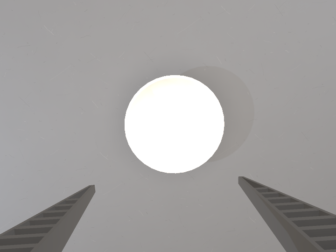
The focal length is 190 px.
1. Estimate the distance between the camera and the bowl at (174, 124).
approx. 24.4 centimetres
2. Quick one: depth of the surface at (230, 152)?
approx. 25.8 centimetres
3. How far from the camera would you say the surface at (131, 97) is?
approx. 24.0 centimetres
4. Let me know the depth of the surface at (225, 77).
approx. 23.9 centimetres
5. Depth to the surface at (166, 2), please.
approx. 22.0 centimetres
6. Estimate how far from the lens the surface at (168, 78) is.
approx. 21.3 centimetres
